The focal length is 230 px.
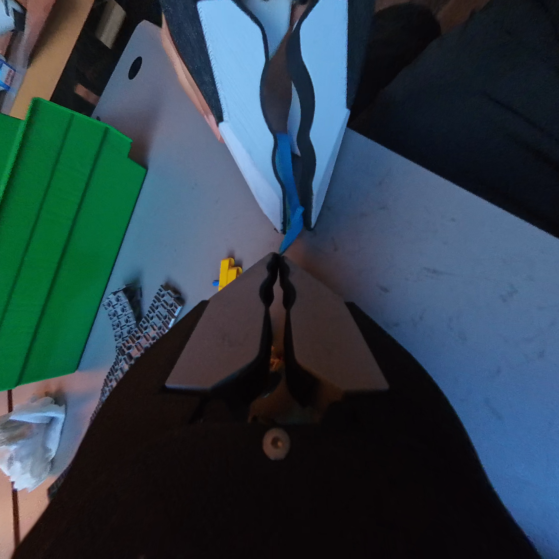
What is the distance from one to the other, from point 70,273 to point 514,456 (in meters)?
0.362

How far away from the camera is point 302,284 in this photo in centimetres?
10.5

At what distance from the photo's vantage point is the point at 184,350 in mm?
75

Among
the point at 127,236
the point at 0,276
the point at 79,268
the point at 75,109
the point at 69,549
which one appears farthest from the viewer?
the point at 75,109

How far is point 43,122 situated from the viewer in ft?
0.646

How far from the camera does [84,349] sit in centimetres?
28.8

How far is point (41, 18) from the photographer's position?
0.302 meters

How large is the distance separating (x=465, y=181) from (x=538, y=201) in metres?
0.053

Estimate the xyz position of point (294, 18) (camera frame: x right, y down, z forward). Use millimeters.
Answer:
(8, -137, 123)

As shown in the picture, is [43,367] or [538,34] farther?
[43,367]

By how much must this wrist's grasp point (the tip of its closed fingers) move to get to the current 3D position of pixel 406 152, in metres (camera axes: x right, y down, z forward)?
(0.119, -0.103, 0.067)

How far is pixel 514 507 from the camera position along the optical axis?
3.69 inches

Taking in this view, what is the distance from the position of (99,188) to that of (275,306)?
0.233 meters

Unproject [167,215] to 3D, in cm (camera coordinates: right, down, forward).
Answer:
(-11.7, -6.7, 24.5)

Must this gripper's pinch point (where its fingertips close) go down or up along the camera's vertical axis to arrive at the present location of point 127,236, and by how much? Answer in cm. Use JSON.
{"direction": "up", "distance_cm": 3.7}

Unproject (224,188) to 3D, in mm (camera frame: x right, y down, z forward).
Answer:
(-49, -81, 209)

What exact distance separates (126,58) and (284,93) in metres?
0.355

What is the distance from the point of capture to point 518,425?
0.317 ft

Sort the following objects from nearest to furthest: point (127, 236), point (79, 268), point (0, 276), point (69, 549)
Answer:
1. point (69, 549)
2. point (0, 276)
3. point (79, 268)
4. point (127, 236)

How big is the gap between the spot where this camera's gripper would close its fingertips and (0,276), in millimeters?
251

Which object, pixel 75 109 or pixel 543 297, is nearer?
pixel 543 297

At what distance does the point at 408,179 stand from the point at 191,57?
0.121 m

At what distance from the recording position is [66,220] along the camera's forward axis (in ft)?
0.759

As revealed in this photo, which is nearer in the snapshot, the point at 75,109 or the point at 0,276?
the point at 0,276

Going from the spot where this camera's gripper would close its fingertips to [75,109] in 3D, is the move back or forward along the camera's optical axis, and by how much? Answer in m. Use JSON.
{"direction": "forward", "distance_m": 0.269}

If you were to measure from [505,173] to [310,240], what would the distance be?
174 mm

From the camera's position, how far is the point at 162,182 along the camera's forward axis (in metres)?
0.261
